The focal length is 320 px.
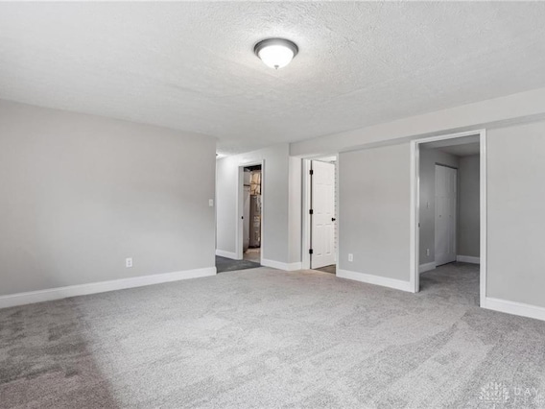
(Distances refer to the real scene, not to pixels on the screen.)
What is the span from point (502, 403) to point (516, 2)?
2292mm

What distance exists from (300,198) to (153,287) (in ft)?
9.35

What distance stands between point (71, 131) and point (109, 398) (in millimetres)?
3408

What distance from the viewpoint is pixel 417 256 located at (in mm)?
4288

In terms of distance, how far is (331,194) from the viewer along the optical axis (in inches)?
251

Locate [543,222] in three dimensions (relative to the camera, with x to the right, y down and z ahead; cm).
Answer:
(276, 18, 318)

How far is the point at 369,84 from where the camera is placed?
306cm

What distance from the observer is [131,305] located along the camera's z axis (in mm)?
3675

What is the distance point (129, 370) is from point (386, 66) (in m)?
3.00

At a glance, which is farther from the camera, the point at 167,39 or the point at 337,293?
the point at 337,293

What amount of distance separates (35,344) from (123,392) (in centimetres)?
123

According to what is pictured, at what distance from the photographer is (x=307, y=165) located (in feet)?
19.4

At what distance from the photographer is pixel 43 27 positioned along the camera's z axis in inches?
87.5

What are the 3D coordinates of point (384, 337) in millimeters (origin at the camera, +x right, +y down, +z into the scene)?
(955, 1132, 2714)

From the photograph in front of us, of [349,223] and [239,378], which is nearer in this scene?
[239,378]

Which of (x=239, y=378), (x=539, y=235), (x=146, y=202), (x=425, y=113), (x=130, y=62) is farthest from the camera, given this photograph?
(x=146, y=202)

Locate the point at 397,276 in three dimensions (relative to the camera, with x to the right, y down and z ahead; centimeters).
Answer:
(175, 101, 443)

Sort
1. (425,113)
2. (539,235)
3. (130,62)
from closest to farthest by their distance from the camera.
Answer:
(130,62), (539,235), (425,113)

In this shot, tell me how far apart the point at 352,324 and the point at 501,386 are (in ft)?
4.17

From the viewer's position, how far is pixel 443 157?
248 inches

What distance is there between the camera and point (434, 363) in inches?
88.1

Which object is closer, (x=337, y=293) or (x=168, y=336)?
(x=168, y=336)

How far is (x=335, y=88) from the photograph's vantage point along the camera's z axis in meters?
3.18
